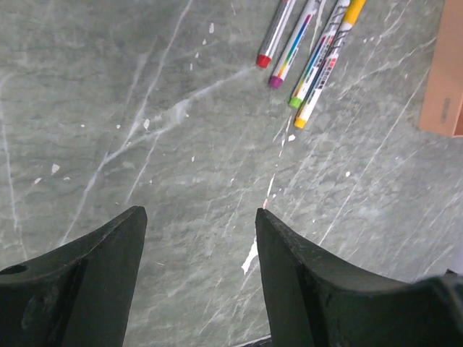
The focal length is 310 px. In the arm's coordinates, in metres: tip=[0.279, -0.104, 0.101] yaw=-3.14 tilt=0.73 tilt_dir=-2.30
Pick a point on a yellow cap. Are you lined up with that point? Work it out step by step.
Yellow cap: pixel (353, 14)
Where the gripper would land, going straight down: (137, 157)
Offset right in the image ≈ 0.199 m
Offset up in the image ≈ 0.106 m
Image right, in the arm's axes = (cos(yaw), sin(yaw)) = (cos(-3.14), sin(-3.14)) = (-1.000, -0.002)
Image up, in the arm's axes = (-sin(yaw), cos(yaw)) = (0.002, -1.000)
Move = offset right × image right + offset up × image up = 0.199 × (-1.000, -0.002) + 0.106 × (0.002, -1.000) = (-0.199, -0.106) m
Target = tip + move = (0.279, -0.104) + (-0.199, -0.106) = (0.080, -0.210) m
Distance to move = √((-0.199)² + (-0.106)²) = 0.225 m
Lined up (within 0.02 m)? 0.225 ≥ 0.02, so no
